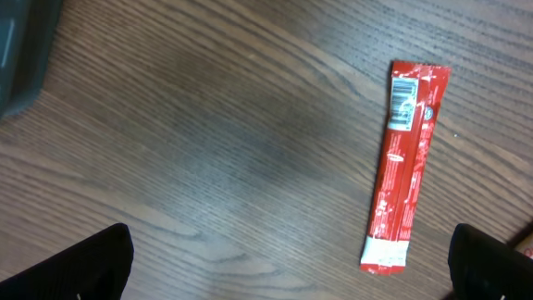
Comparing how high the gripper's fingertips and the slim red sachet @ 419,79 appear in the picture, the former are lower.
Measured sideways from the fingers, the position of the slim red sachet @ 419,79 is 3 in right.
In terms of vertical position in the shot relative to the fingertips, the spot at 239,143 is further up.
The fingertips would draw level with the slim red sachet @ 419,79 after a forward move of 4 in.
